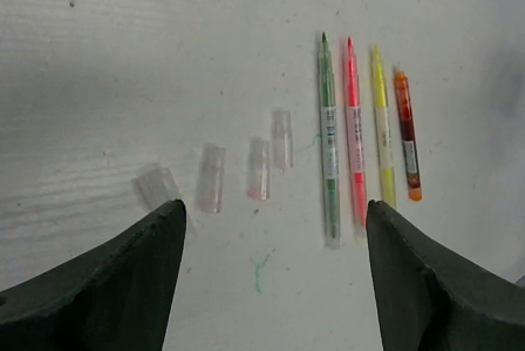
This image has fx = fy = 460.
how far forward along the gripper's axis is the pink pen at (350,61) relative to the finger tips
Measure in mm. ~151 mm
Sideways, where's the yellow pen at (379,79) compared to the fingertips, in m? right: 0.060 m
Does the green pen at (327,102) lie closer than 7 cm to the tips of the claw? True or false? false
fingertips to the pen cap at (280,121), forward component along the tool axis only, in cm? ~10.2 cm
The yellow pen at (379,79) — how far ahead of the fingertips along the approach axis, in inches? ~6.4 in
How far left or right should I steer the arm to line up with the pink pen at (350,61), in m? right: 0.038 m
